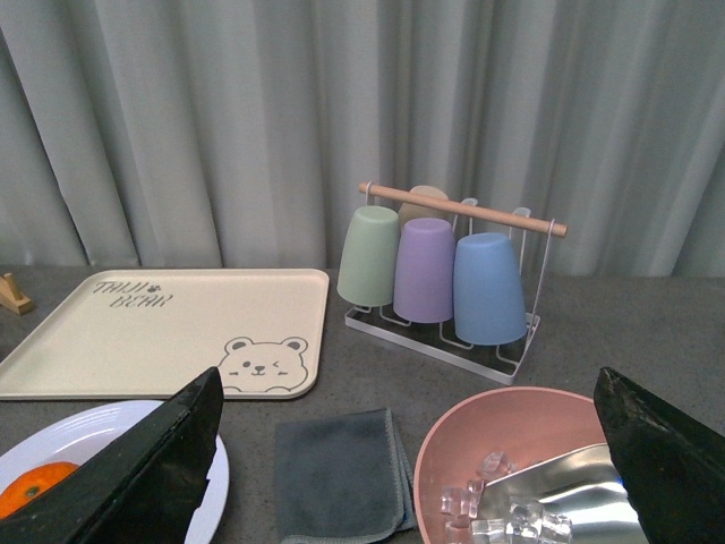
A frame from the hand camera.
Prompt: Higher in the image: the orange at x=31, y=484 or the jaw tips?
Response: the jaw tips

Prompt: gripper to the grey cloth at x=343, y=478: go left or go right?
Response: left

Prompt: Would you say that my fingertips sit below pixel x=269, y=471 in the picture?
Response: no

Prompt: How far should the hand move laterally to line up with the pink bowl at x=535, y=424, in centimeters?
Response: right 13.6

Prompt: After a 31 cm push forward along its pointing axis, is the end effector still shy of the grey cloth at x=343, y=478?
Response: no

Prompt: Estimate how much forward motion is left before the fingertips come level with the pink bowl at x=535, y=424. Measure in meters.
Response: 0.189

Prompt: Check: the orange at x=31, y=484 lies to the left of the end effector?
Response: yes

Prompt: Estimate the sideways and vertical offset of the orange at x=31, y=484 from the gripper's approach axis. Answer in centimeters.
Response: left 26.3, down 23.9

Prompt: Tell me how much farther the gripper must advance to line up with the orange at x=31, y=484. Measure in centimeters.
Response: 14.0

